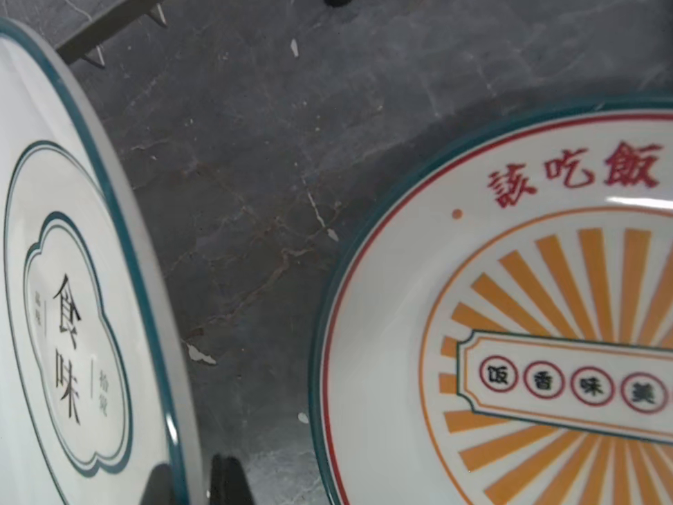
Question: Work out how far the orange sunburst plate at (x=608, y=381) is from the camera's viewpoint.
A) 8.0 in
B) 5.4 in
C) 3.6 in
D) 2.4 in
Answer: A) 8.0 in

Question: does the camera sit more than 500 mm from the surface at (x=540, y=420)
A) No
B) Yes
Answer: A) No

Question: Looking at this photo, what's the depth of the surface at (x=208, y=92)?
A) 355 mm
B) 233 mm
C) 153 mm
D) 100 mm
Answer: B) 233 mm

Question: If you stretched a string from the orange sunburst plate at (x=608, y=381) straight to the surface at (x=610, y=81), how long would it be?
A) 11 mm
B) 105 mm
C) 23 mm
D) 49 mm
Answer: B) 105 mm

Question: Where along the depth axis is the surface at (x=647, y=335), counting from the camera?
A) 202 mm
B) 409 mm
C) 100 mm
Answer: A) 202 mm

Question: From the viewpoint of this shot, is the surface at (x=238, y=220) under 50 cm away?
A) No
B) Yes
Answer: B) Yes

